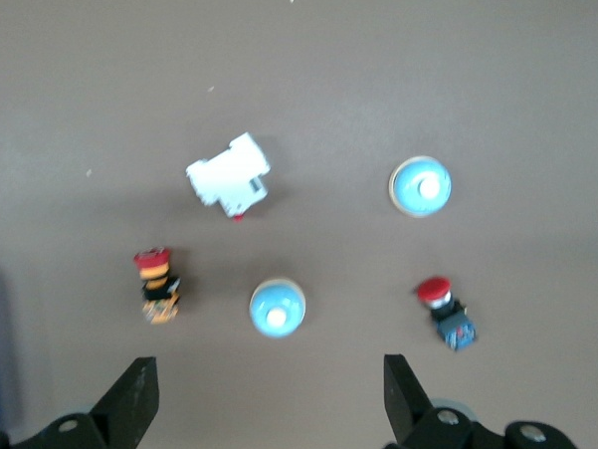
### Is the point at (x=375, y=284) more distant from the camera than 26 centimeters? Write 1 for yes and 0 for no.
1

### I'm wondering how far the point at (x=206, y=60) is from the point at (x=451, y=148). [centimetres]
28.5 centimeters

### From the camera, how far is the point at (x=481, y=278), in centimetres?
44.6 centimeters

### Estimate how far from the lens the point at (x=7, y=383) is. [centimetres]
46.5 centimeters

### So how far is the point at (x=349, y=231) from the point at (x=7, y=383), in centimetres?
45.6 centimeters

